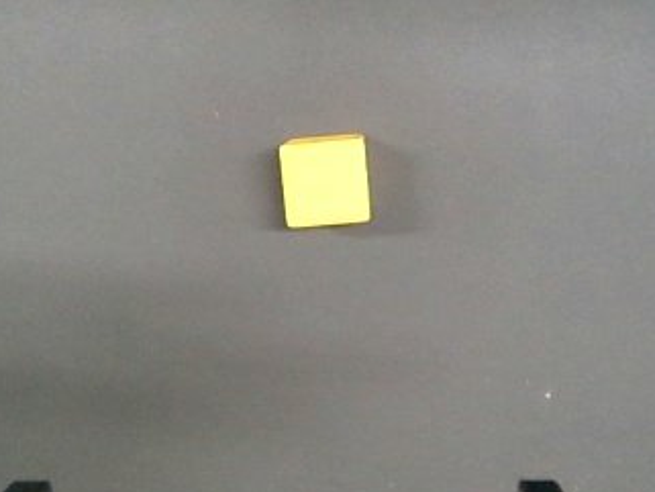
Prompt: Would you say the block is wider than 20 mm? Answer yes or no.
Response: yes

